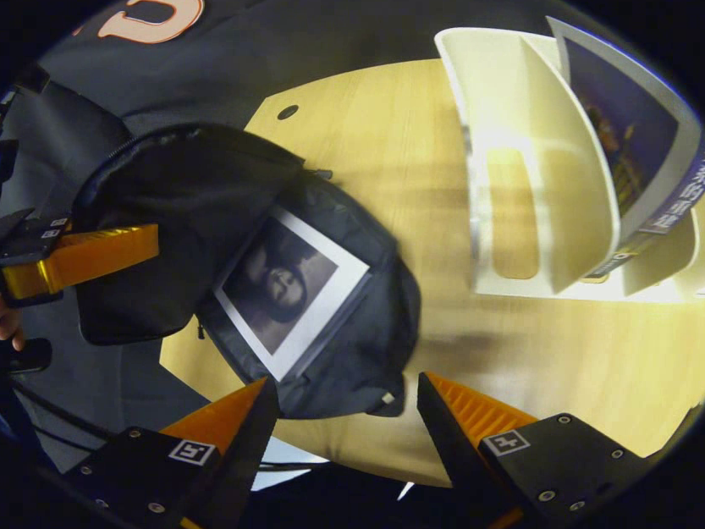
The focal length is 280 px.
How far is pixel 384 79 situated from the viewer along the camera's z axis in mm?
413

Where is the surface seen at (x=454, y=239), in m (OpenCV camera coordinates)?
(0.104, -0.030, 0.264)

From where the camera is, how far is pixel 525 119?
8.79 inches

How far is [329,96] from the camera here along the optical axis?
0.461 meters

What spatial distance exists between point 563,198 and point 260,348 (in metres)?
0.371

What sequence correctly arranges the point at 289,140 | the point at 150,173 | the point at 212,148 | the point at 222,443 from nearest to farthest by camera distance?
the point at 222,443 → the point at 150,173 → the point at 212,148 → the point at 289,140

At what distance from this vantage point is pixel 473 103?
217 millimetres

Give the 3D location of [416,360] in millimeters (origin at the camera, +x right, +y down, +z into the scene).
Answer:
(62, 102, 240)

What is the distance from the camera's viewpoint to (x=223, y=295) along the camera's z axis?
315 millimetres

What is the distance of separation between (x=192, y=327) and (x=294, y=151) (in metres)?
0.388

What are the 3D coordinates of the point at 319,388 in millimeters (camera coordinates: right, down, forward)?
(-31, 139, 245)

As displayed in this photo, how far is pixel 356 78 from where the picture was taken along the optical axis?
0.450 metres

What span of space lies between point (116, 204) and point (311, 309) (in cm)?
19.8

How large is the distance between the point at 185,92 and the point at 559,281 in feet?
3.019

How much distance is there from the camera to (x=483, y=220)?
250mm

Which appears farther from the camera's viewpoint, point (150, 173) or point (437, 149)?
point (437, 149)

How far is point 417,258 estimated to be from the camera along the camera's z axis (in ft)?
0.900

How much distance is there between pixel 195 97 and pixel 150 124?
0.690 feet

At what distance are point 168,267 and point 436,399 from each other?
0.758 ft

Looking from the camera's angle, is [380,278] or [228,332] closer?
[380,278]

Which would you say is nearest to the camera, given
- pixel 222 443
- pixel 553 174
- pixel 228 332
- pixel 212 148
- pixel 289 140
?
pixel 222 443

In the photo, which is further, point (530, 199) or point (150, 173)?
point (530, 199)

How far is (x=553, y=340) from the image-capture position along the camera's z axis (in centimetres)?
18.6
